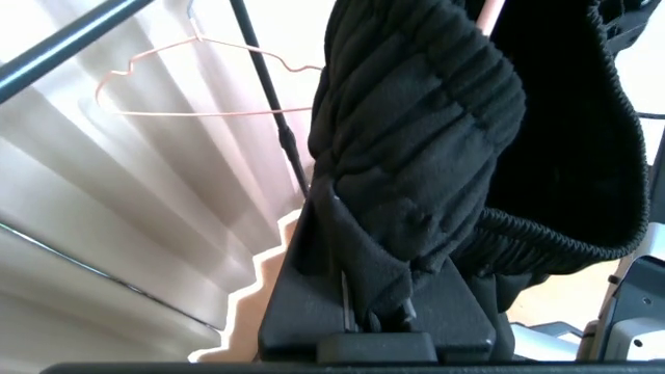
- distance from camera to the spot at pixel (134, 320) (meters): 0.930
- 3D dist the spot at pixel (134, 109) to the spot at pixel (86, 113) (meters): 0.088
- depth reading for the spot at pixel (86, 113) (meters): 0.628
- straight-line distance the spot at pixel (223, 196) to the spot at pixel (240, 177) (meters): 0.078
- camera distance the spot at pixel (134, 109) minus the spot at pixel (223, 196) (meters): -0.334
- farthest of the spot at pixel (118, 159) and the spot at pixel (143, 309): spot at pixel (143, 309)
